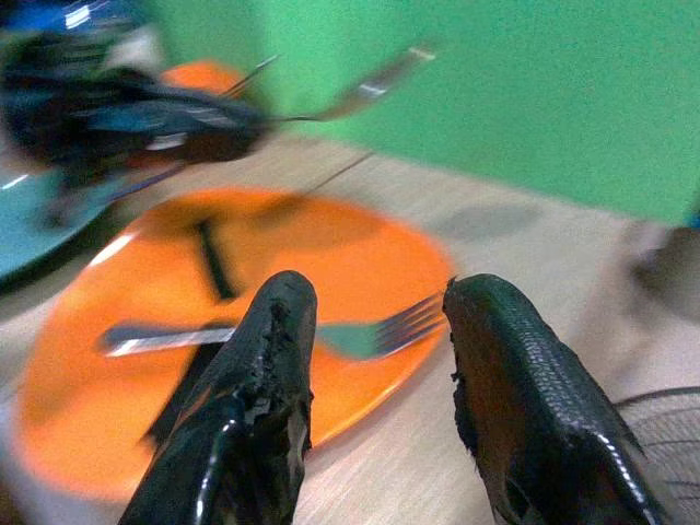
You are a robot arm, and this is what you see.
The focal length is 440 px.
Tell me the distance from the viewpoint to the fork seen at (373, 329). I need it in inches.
Maybe 9.4 in.
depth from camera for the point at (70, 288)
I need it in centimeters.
Roughly 29.0 cm.
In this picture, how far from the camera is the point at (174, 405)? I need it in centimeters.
About 21.9 cm.
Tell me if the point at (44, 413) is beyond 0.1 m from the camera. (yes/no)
Yes
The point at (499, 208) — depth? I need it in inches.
The point at (499, 208) sits about 13.3 in away.
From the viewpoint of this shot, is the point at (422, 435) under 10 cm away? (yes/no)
No
